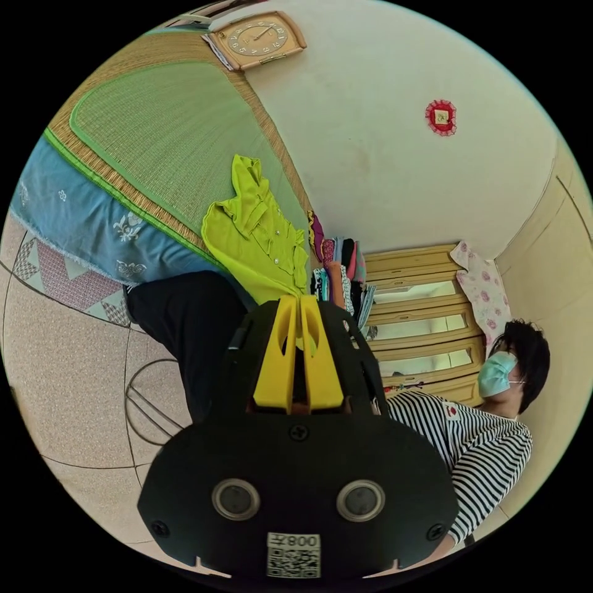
Input: So how far away from us is pixel (416, 232) in this picture? Measure in m.
Output: 1.76m
Input: Pixel (239, 223) nearer to the lens than pixel (383, 301)? Yes or no?
Output: Yes
Input: Check which of pixel (288, 201) and pixel (249, 235) is farther from the camera.
Output: Pixel (288, 201)
